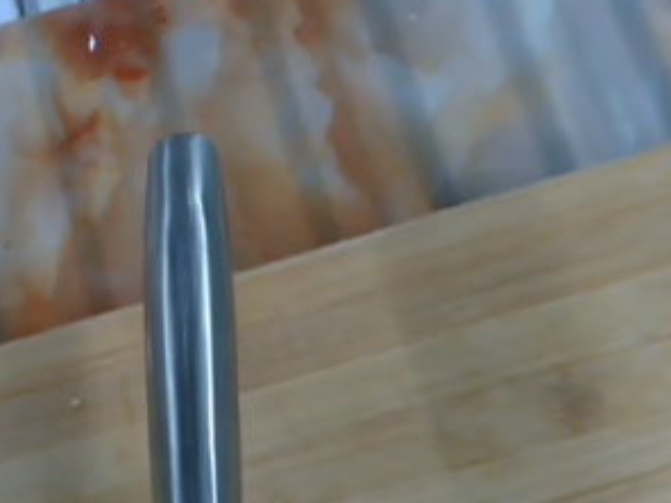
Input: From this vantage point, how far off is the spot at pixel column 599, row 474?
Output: The depth is 0.309 meters.
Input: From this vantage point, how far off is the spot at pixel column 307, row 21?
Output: The depth is 0.376 meters.
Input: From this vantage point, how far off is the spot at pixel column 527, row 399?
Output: The depth is 0.315 meters.
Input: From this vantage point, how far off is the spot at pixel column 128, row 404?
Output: The depth is 0.315 meters.
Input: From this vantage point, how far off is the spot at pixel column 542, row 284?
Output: The depth is 0.327 meters.
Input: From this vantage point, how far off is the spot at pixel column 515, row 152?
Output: The depth is 0.359 meters.
